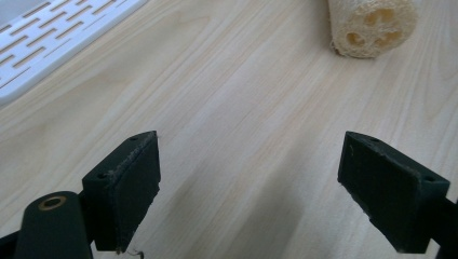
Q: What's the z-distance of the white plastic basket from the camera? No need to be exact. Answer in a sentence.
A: It's about 159 millimeters away.
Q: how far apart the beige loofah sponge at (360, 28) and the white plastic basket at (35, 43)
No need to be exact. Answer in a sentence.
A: I'd say 216 millimeters.
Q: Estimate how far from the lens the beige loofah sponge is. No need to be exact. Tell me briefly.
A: 146 millimeters, roughly.
